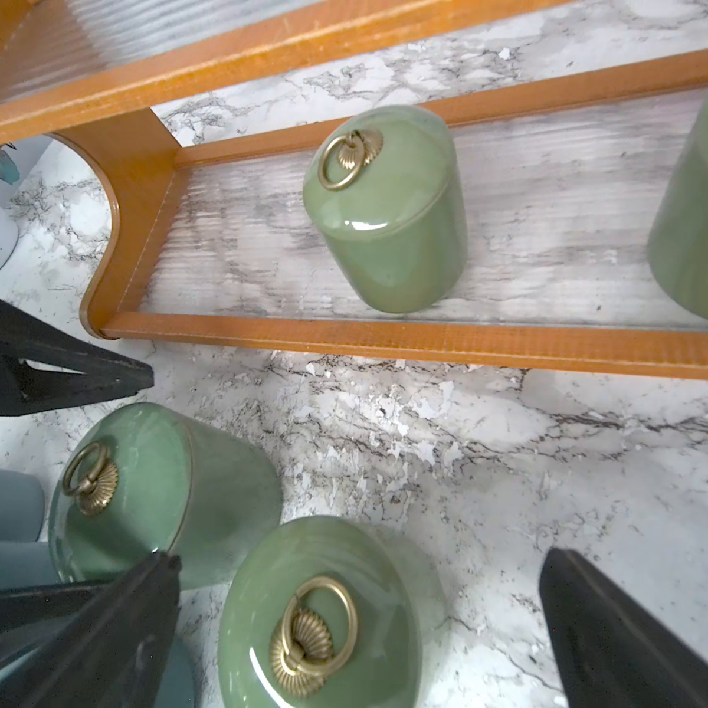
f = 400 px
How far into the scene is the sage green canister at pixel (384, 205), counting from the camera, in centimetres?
The camera is 16.9 centimetres from the sage green canister at pixel (384, 205).
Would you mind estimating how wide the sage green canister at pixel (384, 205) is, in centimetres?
Around 6.9 centimetres, I'd say.
